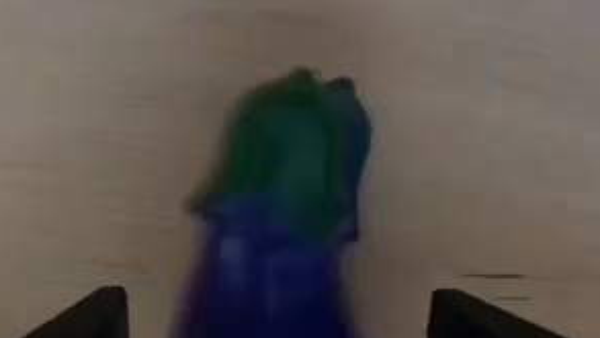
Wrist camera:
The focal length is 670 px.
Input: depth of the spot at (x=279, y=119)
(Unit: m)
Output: approx. 0.103 metres
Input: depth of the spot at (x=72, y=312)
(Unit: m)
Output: approx. 0.090 metres
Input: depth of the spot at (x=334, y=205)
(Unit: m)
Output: approx. 0.104 metres
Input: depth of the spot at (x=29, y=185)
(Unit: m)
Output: approx. 0.121 metres
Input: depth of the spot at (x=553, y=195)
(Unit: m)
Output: approx. 0.123 metres
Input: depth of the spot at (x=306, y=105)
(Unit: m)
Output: approx. 0.105 metres
